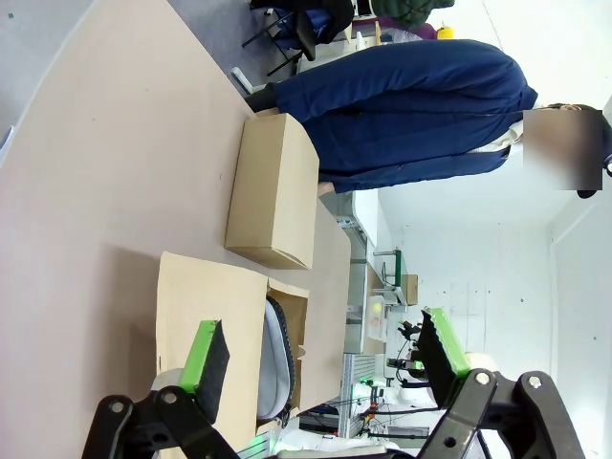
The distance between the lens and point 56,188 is 27.6 centimeters.
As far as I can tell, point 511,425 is 8.4 centimeters from the camera.
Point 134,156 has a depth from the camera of 37.4 centimeters.
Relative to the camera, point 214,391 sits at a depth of 11.0 centimeters.
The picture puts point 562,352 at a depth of 261.5 centimeters.
